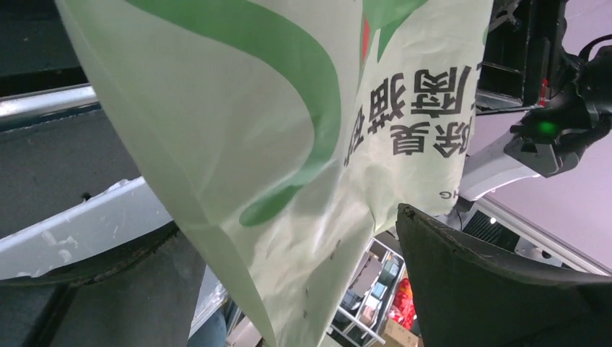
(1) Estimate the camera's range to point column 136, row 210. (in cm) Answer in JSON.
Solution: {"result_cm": 21.7}
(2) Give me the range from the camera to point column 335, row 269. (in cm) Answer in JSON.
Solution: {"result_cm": 14.7}
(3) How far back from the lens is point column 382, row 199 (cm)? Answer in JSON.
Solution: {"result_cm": 18.2}
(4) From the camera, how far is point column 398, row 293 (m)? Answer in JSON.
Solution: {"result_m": 4.074}
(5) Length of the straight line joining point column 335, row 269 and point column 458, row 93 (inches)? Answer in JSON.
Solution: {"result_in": 4.3}
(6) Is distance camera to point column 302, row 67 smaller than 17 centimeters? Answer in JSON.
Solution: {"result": true}
